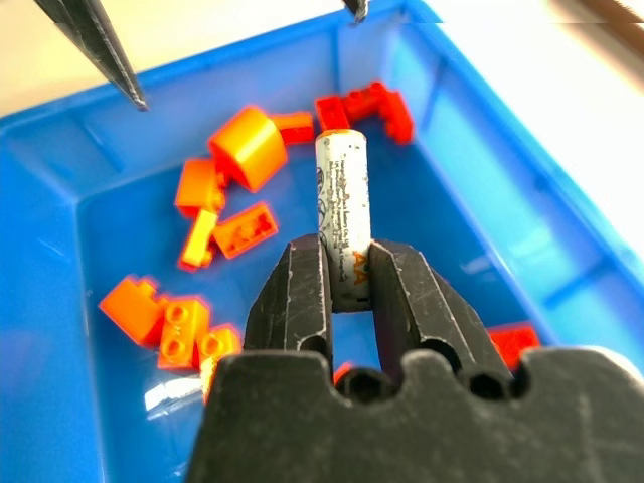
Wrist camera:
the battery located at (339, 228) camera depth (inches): 4
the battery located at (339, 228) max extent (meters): 0.05
